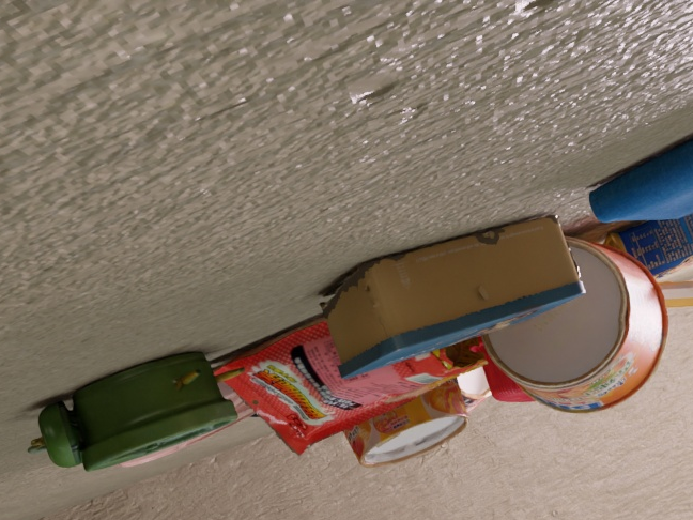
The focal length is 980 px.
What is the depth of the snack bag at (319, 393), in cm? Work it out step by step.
Edges: (276, 435), (478, 338)
Real span ≈ 18.2 cm
Span in pixels = √((478 - 276)² + (435 - 338)²) = 224 px
Distance from the camera = focal length × real span / span in pixels = 980 × 18.2 / 224 = 79.6 cm
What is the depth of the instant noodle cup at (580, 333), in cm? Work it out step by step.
Edges: (643, 265), (531, 397)
Real span ≈ 14.2 cm
Span in pixels = √((643 - 531)² + (397 - 265)²) = 173 px
Distance from the camera = focal length × real span / span in pixels = 980 × 14.2 / 173 = 80.4 cm
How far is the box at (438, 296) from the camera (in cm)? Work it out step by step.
Edges: (329, 330), (569, 251)
Real span ≈ 17.1 cm
Span in pixels = √((569 - 329)² + (330 - 251)²) = 253 px
Distance from the camera = focal length × real span / span in pixels = 980 × 17.1 / 253 = 66.2 cm
